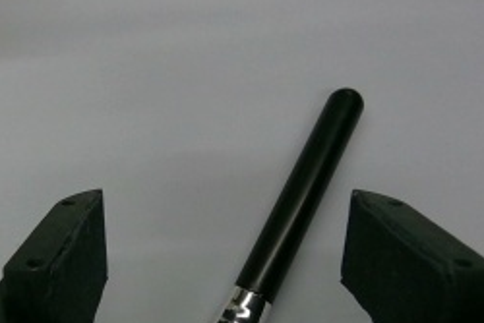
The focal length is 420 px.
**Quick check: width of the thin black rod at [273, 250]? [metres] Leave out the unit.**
0.011

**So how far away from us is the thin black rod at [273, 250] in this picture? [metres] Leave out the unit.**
0.120

